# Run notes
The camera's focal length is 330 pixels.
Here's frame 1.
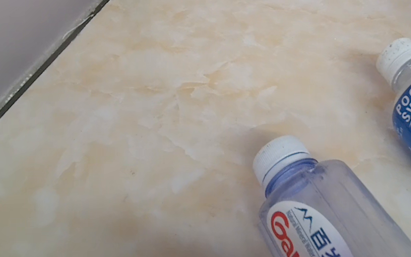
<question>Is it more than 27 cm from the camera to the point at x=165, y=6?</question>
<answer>yes</answer>
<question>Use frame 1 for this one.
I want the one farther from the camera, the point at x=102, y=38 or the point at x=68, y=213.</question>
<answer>the point at x=102, y=38</answer>
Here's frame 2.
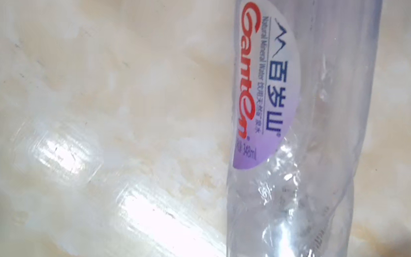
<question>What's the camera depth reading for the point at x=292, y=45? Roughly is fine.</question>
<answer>11 cm</answer>
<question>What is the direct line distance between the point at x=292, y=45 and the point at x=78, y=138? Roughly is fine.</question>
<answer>12 cm</answer>
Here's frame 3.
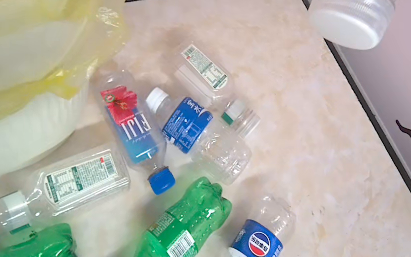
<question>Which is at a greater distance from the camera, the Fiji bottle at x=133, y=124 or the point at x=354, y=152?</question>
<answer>the point at x=354, y=152</answer>
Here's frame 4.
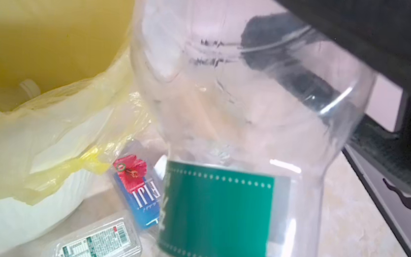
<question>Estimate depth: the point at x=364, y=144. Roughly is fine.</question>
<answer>11 cm</answer>
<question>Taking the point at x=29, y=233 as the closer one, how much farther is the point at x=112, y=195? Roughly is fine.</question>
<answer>9 cm</answer>
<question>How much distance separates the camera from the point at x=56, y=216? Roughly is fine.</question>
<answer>41 cm</answer>
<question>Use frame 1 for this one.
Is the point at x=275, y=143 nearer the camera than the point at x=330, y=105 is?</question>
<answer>yes</answer>
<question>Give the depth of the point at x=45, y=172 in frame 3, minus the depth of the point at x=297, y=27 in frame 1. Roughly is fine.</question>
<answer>6 cm</answer>
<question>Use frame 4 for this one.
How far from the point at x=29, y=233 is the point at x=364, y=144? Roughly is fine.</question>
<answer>41 cm</answer>
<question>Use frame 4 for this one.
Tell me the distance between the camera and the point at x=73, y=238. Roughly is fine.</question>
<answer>40 cm</answer>
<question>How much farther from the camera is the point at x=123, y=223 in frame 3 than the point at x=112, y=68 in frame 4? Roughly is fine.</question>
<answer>21 cm</answer>
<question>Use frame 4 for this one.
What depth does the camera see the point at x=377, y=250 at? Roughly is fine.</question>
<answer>59 cm</answer>
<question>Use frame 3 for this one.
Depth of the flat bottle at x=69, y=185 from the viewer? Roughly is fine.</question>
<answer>38 cm</answer>
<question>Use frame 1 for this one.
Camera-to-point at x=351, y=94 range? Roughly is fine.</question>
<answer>26 cm</answer>
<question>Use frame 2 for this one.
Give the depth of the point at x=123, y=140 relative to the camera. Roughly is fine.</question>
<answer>17 cm</answer>
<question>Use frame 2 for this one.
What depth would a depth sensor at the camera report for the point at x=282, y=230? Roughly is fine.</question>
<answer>13 cm</answer>
